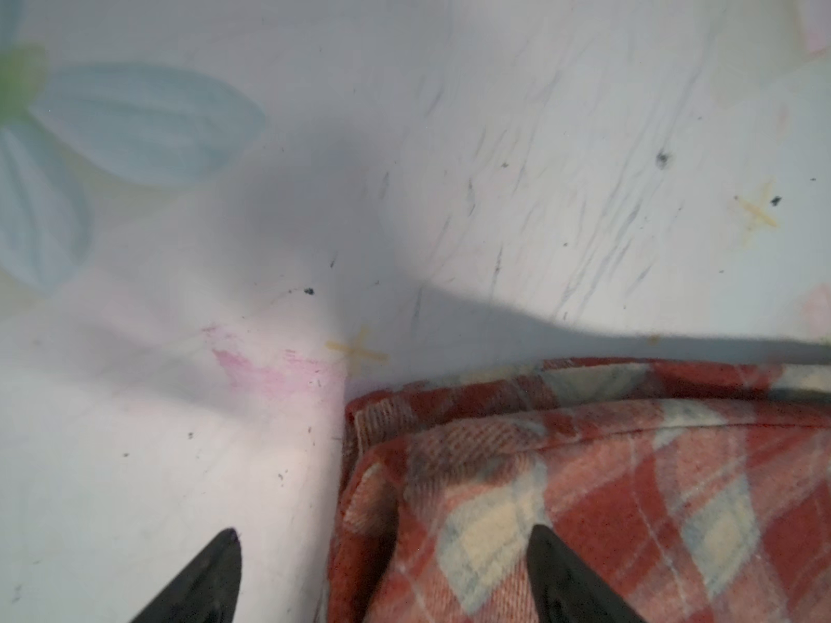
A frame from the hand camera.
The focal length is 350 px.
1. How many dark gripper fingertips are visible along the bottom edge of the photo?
Two fingertips.
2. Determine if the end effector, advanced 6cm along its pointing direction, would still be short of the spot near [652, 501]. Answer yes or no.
No
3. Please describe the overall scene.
A folded piece of checked fabric in red and pale tones lies on a worn, whitish surface at the lower right. The surface bears scuffs, dark specks, a pink smudge and yellowish cross-shaped marks, with part of a floral design at the upper left. Dark gripper tips intrude at the bottom, and a soft shadow falls across the middle.
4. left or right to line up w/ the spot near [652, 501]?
Pretty sure it's right.
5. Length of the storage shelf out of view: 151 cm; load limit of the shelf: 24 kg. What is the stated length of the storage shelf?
151 cm.
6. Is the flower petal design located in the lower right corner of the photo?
No, it is in the upper left corner.
